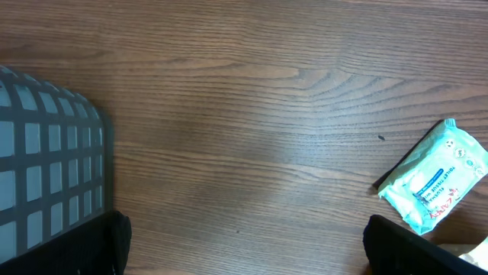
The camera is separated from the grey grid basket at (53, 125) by 0.21 m.
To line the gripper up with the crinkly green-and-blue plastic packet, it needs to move 0.22 m right.
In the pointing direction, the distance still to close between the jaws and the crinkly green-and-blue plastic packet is 0.16 m.
